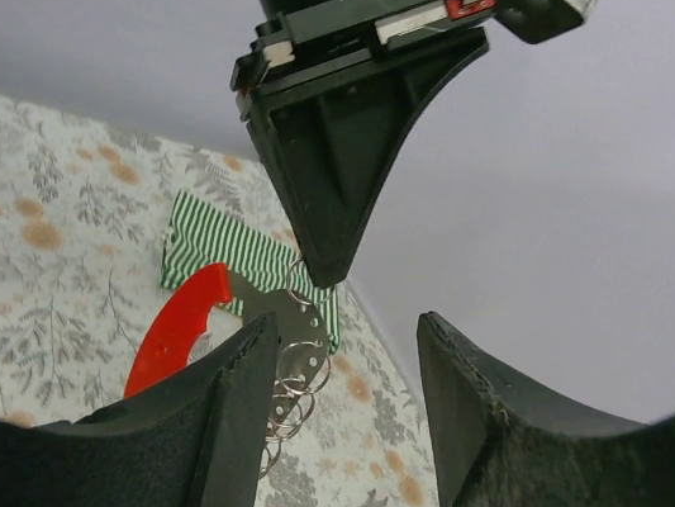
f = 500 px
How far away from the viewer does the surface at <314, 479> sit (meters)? 0.540 m
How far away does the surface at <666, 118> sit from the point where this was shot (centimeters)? 58.1 cm
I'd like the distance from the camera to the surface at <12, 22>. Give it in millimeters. 654 mm
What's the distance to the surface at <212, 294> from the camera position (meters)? 0.242 m
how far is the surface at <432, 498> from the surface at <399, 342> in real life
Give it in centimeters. 25.4 cm
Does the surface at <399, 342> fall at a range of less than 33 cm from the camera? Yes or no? No
